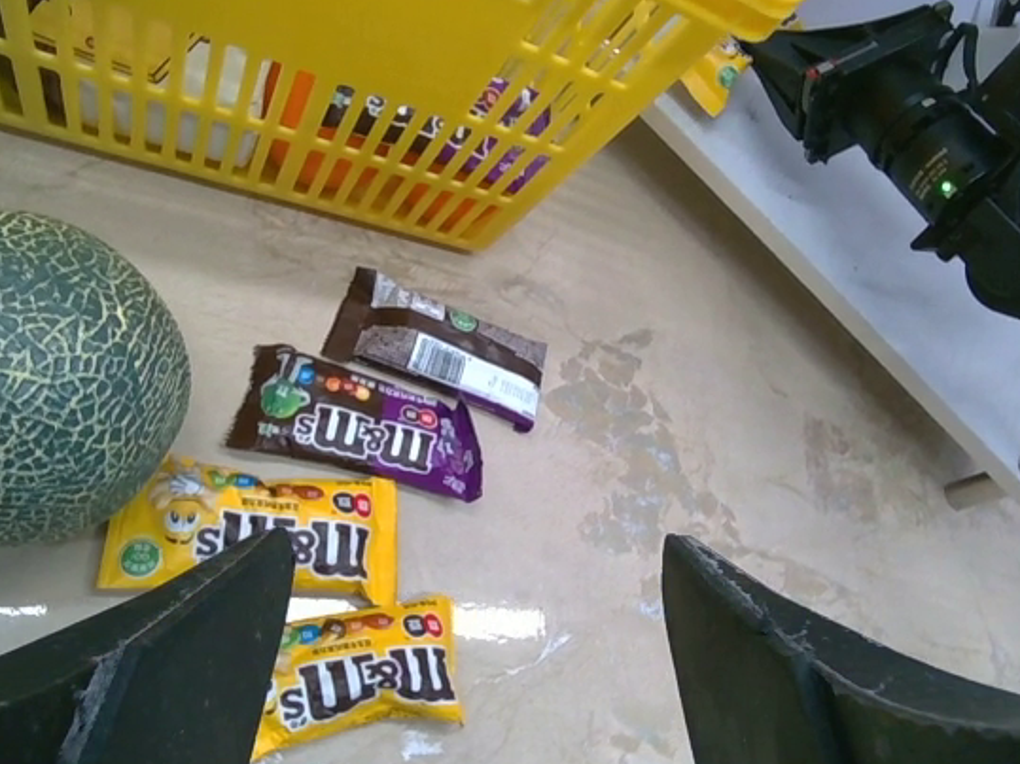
If a scanner moves across this frame left to right, which of the green melon-like ball or the purple packet at pixel <307, 407> gets scanned earlier?
A) the purple packet B) the green melon-like ball
B

Asked to hand over the right-hand one of the two as seen in the picture, which would you give, the green melon-like ball or the yellow packet at pixel <354, 670>?
A) the green melon-like ball B) the yellow packet
B

For the purple packet at pixel <307, 407> and the green melon-like ball to be equally far from the camera by moving only the purple packet at pixel <307, 407>, should the purple packet at pixel <307, 407> go toward the camera or away from the camera?
A) toward the camera B) away from the camera
A

A puck slides from the yellow packet at pixel <354, 670> horizontally toward the left border of the image. Will it go over the image's central vertical line?
A) yes B) no
B

